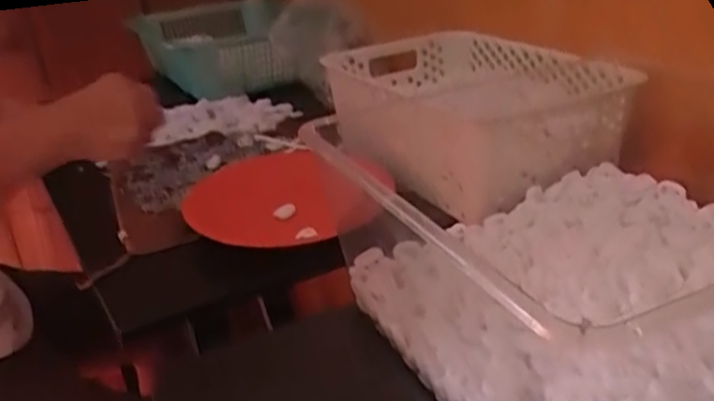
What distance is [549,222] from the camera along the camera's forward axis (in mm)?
528

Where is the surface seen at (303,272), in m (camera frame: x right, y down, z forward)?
(-0.047, 0.062, 0.592)

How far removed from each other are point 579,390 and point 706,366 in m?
0.060

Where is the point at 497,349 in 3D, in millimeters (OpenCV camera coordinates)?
(79, 84, 384)

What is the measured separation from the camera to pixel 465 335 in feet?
1.360

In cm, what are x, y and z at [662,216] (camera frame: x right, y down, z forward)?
(22.1, 1.2, 49.3)

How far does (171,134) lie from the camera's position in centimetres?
91.4

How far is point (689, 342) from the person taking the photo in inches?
13.44

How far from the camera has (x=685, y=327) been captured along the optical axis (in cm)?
34.5

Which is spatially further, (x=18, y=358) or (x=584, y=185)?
(x=18, y=358)

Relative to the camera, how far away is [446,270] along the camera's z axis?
50.3 cm

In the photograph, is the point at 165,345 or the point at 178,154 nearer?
the point at 165,345

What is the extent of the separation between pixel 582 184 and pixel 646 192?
0.051m

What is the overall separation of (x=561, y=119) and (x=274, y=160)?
13.76 inches

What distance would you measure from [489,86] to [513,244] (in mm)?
301

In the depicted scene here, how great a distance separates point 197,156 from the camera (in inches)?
33.20

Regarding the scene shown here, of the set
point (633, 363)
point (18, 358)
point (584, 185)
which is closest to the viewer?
point (633, 363)

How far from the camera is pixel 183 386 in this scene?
0.530m

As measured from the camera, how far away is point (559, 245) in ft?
1.577

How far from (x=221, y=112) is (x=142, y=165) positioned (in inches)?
9.85

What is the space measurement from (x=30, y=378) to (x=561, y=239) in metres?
0.587

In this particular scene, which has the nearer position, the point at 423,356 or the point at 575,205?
the point at 423,356

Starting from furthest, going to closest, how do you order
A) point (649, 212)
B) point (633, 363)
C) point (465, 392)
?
point (649, 212), point (465, 392), point (633, 363)
